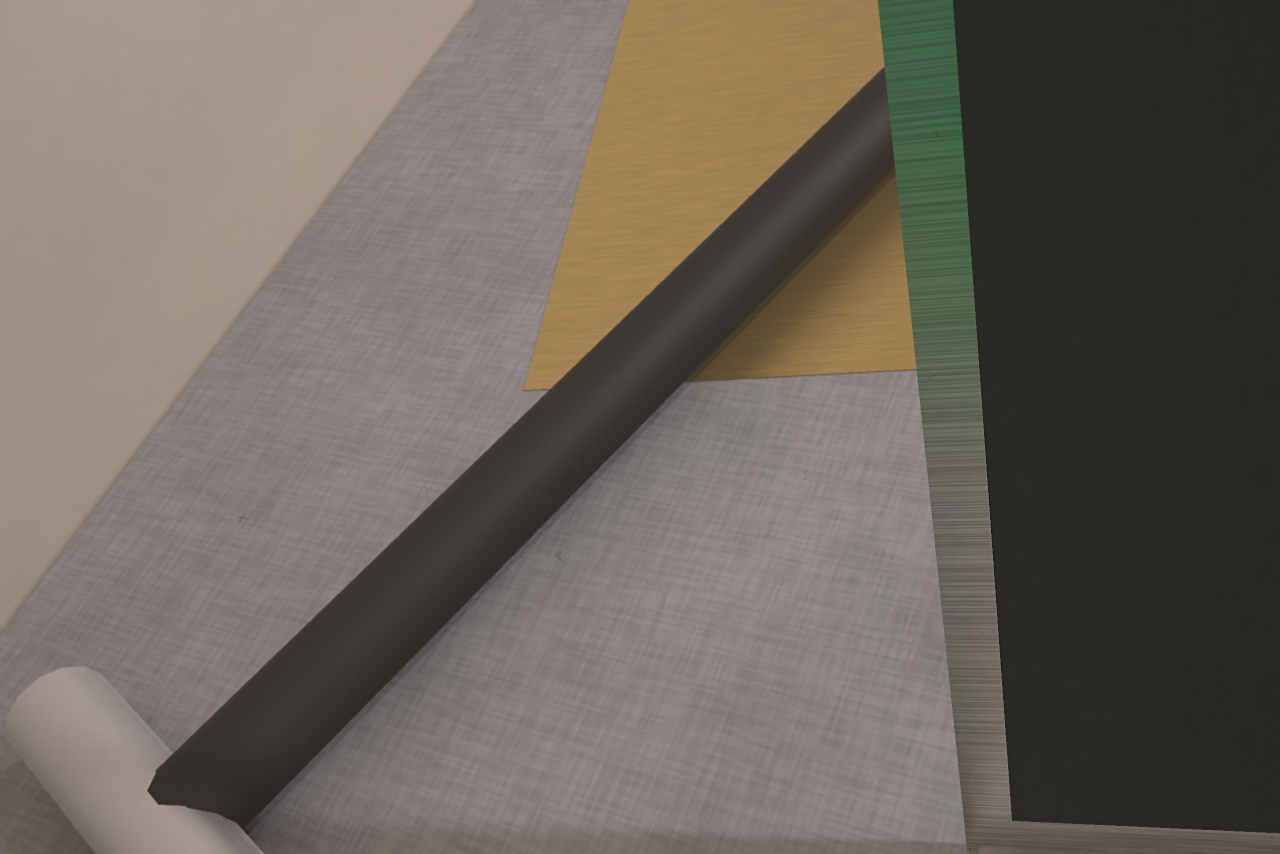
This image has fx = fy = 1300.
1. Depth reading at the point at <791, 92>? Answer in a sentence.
The camera sees the point at <791, 92> at a depth of 44.2 centimeters.
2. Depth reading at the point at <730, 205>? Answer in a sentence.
The camera sees the point at <730, 205> at a depth of 41.3 centimeters.
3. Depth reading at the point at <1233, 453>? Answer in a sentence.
The camera sees the point at <1233, 453> at a depth of 18.8 centimeters.
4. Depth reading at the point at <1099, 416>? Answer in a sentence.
The camera sees the point at <1099, 416> at a depth of 18.9 centimeters.
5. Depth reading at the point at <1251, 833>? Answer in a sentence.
The camera sees the point at <1251, 833> at a depth of 23.6 centimeters.
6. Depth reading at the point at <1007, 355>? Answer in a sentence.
The camera sees the point at <1007, 355> at a depth of 18.6 centimeters.
